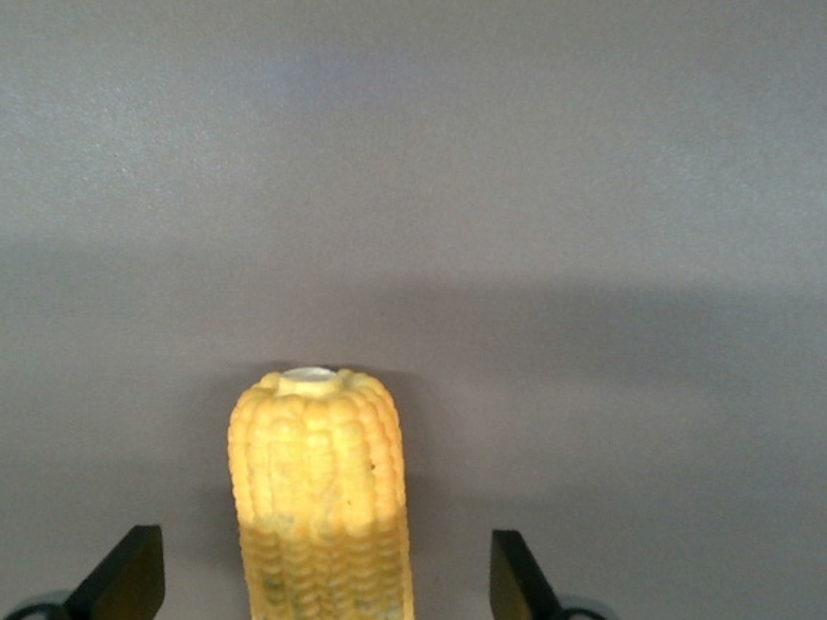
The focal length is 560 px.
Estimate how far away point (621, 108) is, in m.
0.161
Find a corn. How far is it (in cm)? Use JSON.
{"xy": [315, 452], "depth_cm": 13.9}
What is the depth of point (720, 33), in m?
0.156
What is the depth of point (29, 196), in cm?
17.4
